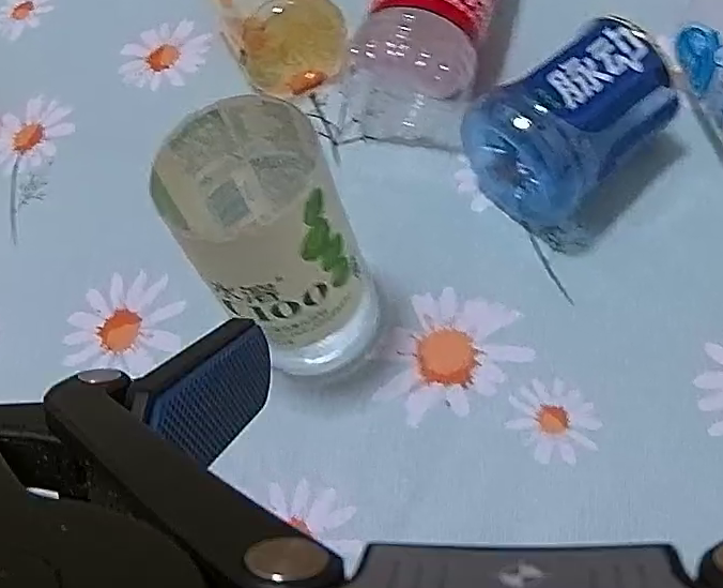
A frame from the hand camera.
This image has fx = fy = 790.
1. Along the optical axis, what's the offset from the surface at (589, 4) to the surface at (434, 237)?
-6.0 centimetres.
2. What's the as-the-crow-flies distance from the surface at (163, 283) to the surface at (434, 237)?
13.1 centimetres.
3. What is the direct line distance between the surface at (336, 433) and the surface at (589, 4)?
28.1 centimetres.
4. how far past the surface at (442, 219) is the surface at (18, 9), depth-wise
14.2 centimetres.
